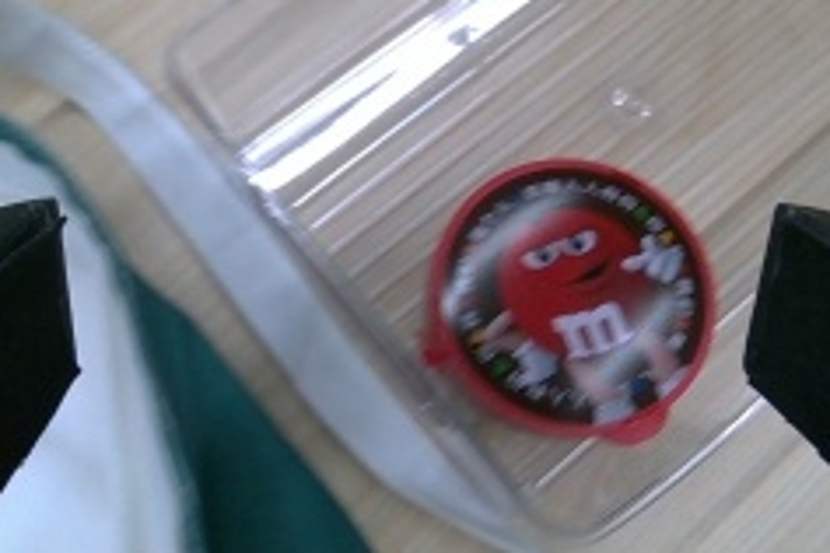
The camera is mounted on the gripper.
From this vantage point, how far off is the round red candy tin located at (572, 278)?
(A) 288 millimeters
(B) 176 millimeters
B
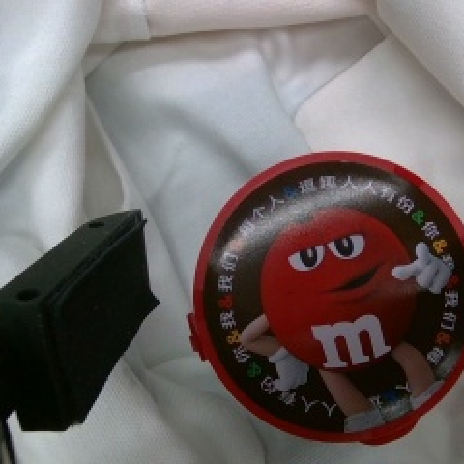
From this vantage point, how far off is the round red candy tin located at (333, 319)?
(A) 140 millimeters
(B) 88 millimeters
B
